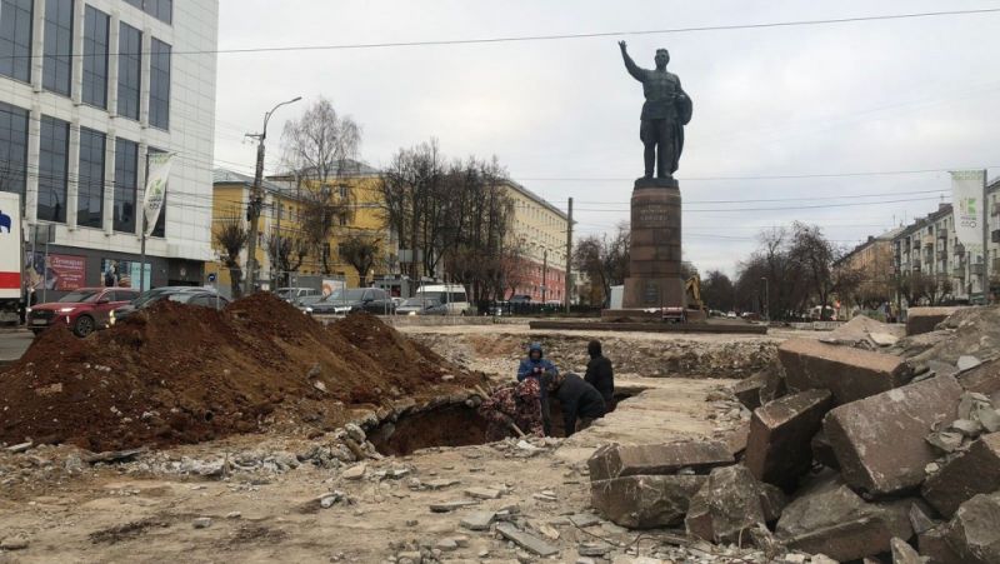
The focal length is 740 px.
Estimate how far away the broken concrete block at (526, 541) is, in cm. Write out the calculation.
Endpoints: (497, 523), (553, 555)
Physical size ≈ 37.8 cm
Apparent size = √((553 - 497)² + (555 - 523)²) = 64 px
Distance = focal length · physical size / apparent size = 740 · 37.8 / 64 = 437.1 cm
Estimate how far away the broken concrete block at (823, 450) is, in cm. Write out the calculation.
Endpoints: (819, 431), (837, 471)
Physical size ≈ 26.9 cm
Apparent size = √((837 - 819)² + (471 - 431)²) = 44 px
Distance = focal length · physical size / apparent size = 740 · 26.9 / 44 = 452.4 cm
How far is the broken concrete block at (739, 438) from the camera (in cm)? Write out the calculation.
Endpoints: (748, 422), (736, 458)
Physical size ≈ 27.8 cm
Apparent size = √((748 - 736)² + (458 - 422)²) = 38 px
Distance = focal length · physical size / apparent size = 740 · 27.8 / 38 = 541.4 cm
